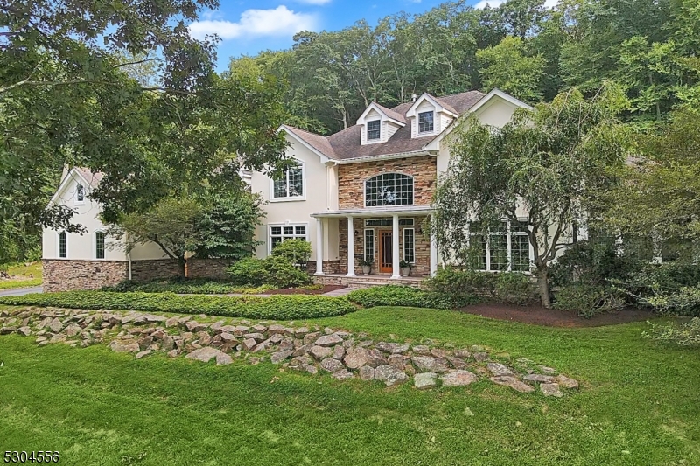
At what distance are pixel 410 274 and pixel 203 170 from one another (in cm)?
1176

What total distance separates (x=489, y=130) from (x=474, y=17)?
30712mm

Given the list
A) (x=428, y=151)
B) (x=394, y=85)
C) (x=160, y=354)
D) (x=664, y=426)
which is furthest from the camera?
(x=394, y=85)

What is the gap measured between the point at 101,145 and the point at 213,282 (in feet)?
40.2

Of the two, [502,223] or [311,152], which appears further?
[311,152]

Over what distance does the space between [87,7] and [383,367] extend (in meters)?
6.14

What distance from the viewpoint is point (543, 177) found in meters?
9.56

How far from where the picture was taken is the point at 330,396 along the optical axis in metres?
5.92

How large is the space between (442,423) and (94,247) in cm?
2039

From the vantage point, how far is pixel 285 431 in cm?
515

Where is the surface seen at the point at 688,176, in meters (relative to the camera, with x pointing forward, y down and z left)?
(5.98, -0.74, -4.38)

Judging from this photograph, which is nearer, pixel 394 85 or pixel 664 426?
pixel 664 426

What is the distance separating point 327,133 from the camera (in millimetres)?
36938

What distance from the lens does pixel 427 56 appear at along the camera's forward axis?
35.6 metres

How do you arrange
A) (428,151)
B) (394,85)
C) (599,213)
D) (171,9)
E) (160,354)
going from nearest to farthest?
(171,9) < (160,354) < (599,213) < (428,151) < (394,85)

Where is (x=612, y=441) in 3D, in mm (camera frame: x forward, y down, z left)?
(4613, 2089, -2618)

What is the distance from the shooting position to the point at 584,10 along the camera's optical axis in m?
27.0

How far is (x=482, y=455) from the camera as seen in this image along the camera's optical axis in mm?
4520

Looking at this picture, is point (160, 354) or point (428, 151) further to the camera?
point (428, 151)

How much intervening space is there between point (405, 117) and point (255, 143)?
47.8 feet

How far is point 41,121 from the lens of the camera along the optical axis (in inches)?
240

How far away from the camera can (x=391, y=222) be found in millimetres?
18859

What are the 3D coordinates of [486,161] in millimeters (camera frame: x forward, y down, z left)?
(10703, -1663, -3154)
